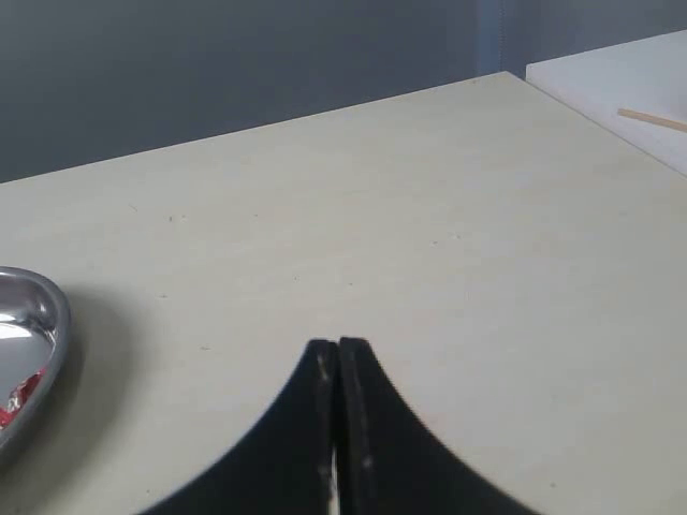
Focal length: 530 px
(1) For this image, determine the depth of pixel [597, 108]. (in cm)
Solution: Around 59.6 cm.
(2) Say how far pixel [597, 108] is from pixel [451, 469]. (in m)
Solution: Best guess: 0.617 m.
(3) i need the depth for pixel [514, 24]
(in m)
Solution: Somewhere near 0.820 m.
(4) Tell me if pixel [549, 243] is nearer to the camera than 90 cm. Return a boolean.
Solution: True
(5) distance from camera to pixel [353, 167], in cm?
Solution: 52.5 cm or so.
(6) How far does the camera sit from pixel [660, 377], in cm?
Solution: The depth is 29.2 cm.
